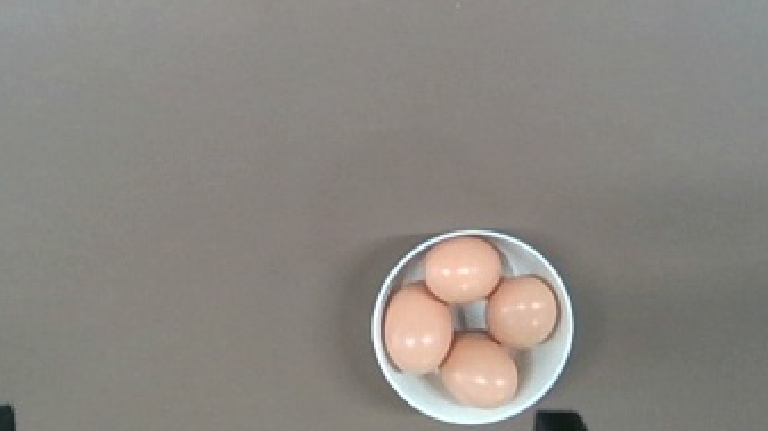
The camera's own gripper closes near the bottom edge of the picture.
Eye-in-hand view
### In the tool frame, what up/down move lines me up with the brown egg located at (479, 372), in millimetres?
136 millimetres down

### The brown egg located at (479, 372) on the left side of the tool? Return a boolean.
False

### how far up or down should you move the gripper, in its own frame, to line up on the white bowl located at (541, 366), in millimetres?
140 millimetres down

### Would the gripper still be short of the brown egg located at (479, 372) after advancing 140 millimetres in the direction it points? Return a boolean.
True

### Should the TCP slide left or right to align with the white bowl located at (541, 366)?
Right

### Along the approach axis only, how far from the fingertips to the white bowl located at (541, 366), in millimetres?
359 millimetres

